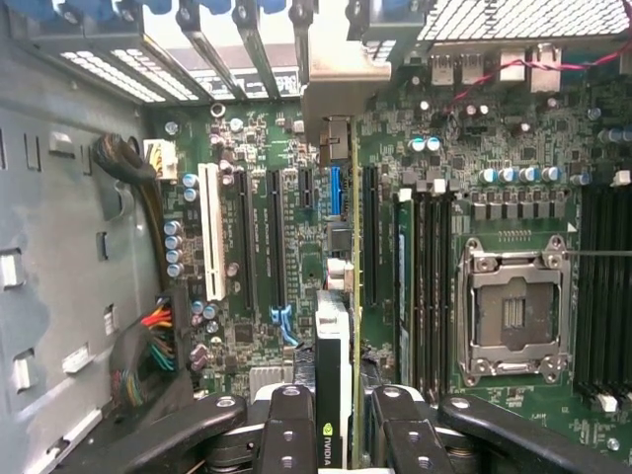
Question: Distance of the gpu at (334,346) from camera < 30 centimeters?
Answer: Yes

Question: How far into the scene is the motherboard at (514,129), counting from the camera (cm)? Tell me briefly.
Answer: From the viewpoint of this photo, the motherboard at (514,129) is 24.5 centimeters away.

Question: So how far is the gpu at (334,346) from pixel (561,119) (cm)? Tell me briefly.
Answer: The straight-line distance between the gpu at (334,346) and pixel (561,119) is 22.4 centimeters.

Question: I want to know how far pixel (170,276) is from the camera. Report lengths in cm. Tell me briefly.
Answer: The camera sees pixel (170,276) at a depth of 25.5 centimeters.

